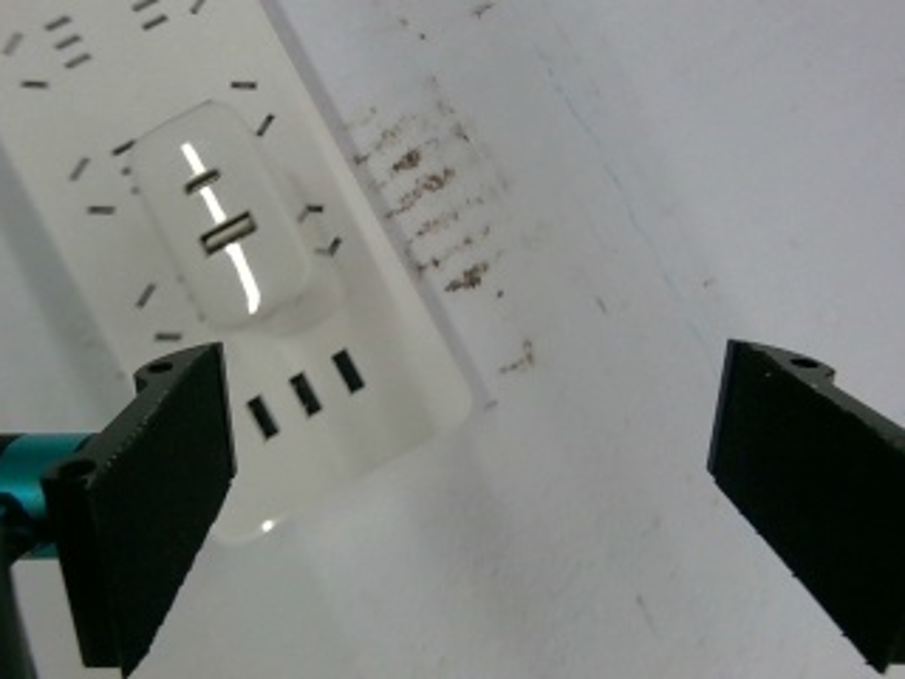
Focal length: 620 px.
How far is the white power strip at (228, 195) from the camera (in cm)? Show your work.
Physical size ≈ 8.5 cm
Opposite edges: (73, 279), (332, 139)
Apparent size = √((332 − 73)² + (279 − 139)²) = 294 px
Distance = focal length × physical size / apparent size = 620 × 8.5 / 294 = 17.9 cm
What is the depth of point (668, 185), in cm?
21.5
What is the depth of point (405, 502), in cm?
20.6
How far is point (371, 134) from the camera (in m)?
0.210
